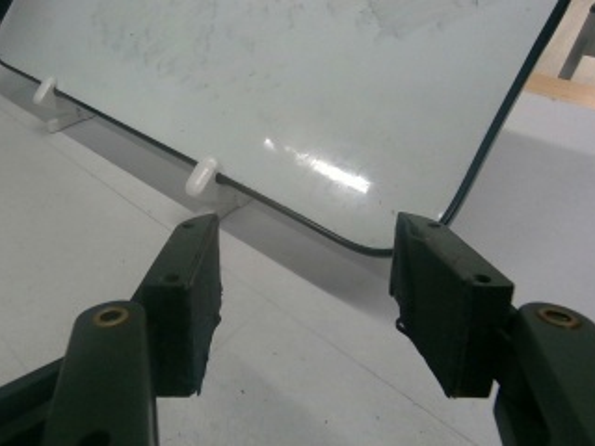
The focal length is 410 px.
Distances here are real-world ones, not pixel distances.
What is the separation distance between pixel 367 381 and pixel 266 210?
0.111m

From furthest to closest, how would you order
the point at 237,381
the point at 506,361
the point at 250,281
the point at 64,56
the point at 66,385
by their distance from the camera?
the point at 64,56, the point at 250,281, the point at 237,381, the point at 506,361, the point at 66,385

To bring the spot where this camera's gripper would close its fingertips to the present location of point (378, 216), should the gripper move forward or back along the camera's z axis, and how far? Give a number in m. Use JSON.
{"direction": "forward", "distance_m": 0.062}

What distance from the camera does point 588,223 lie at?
234 mm

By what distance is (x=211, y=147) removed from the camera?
0.706 feet

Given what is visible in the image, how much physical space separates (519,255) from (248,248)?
14.1cm

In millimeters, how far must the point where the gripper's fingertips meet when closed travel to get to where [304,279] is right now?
90

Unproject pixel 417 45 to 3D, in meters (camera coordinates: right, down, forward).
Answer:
(0.053, -0.079, 0.183)

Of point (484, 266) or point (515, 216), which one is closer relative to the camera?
point (484, 266)

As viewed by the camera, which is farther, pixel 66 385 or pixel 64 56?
pixel 64 56

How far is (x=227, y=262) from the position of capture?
207mm

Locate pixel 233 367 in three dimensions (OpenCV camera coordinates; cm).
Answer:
(-2.7, 6.0, 16.6)

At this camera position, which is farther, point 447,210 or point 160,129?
point 160,129

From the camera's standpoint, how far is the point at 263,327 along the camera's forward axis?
0.180m

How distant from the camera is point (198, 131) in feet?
0.725

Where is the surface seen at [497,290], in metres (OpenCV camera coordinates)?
(0.034, 0.012, 0.071)

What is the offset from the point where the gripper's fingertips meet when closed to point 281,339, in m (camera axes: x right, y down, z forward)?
(-0.008, 0.044, 0.064)

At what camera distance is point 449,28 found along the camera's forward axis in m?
0.179

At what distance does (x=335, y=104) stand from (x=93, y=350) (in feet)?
0.528

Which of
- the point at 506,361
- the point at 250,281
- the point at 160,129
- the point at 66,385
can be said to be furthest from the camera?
the point at 160,129

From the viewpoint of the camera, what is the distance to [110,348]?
5.9cm

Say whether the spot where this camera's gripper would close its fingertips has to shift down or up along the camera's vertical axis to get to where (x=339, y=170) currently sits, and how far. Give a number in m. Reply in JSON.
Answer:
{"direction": "up", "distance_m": 0.030}

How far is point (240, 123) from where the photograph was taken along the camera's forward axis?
0.211 meters

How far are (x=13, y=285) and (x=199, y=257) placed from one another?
16.8 cm

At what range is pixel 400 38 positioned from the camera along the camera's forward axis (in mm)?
187

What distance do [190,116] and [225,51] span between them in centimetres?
4.2

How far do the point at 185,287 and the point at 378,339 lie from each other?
127 millimetres
